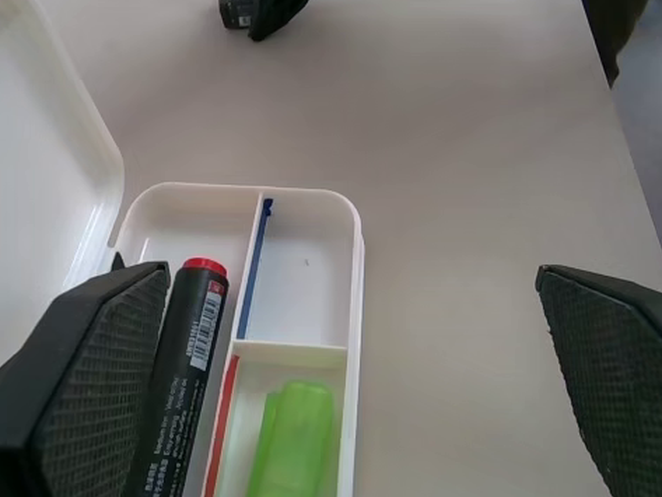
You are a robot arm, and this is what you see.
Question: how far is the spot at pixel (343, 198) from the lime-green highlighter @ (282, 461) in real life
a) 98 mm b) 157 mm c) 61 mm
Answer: a)

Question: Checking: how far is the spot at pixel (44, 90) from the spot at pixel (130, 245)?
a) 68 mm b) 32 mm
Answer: a)

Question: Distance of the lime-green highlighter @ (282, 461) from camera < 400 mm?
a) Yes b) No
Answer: a)

